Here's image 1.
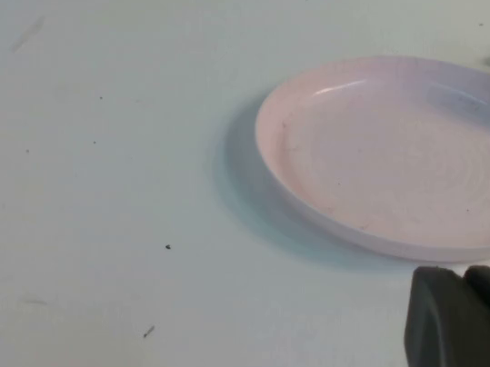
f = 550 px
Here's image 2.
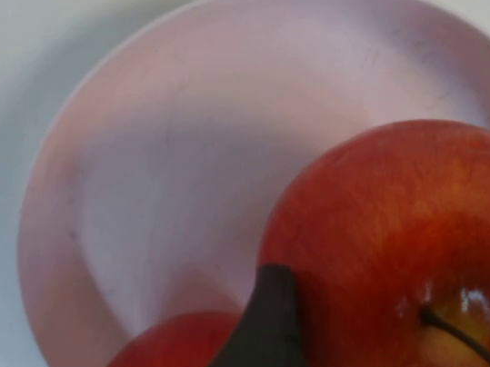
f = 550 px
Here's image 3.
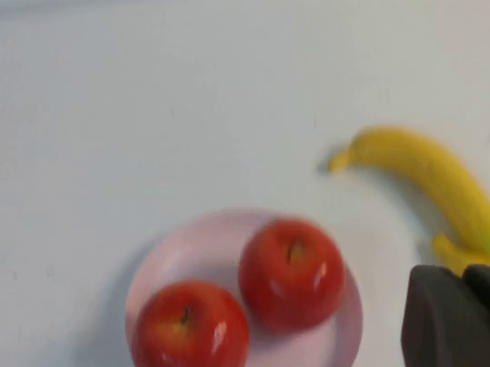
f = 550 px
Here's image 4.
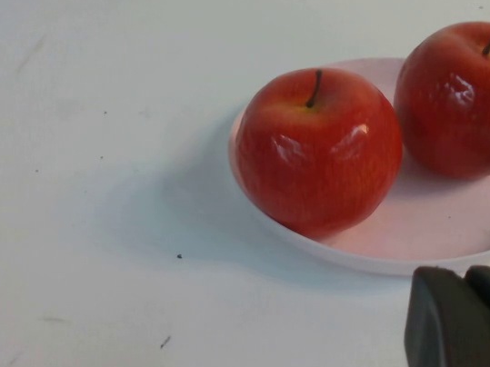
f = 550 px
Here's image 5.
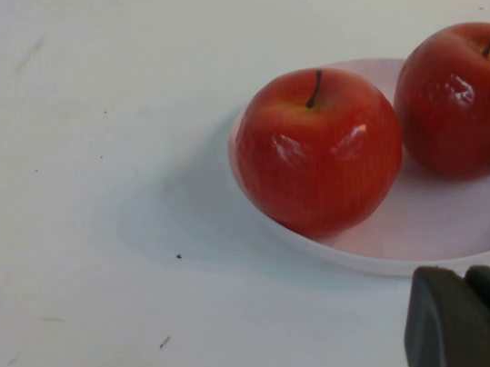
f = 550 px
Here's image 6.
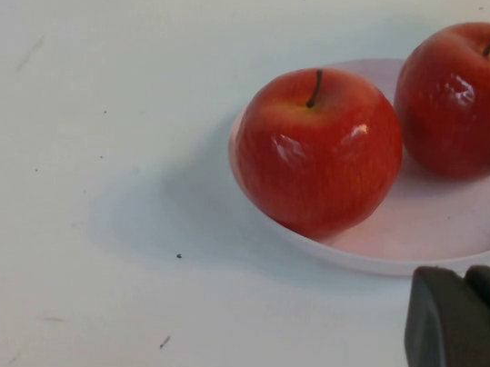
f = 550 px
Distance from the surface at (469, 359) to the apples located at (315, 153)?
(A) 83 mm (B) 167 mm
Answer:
B
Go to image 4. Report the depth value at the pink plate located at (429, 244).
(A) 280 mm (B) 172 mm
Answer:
A
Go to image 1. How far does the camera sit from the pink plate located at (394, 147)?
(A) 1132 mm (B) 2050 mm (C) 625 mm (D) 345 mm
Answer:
D
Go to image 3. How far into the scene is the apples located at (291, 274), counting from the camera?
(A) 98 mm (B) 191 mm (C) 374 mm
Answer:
C
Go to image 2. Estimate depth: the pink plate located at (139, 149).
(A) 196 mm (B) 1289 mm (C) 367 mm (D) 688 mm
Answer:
A
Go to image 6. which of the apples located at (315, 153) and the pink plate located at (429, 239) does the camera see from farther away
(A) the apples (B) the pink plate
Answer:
B
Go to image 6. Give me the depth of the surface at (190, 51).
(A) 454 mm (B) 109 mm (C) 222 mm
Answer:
A
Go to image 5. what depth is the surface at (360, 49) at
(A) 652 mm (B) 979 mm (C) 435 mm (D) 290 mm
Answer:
C
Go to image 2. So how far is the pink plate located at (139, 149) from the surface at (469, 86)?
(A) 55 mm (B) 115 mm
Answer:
B
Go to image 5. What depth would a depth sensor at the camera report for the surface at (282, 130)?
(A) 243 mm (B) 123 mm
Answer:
A
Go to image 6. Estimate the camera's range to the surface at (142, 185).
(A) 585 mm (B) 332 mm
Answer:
B
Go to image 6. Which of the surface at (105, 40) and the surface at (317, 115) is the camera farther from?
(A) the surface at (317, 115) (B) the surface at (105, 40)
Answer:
B
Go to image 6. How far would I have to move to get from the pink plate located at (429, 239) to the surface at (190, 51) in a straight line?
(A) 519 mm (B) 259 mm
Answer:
B
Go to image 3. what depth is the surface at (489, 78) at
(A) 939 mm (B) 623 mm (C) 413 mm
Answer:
B
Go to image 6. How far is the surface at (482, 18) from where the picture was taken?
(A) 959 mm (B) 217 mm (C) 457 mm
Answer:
C
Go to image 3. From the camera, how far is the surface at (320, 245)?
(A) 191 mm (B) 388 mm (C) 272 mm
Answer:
B
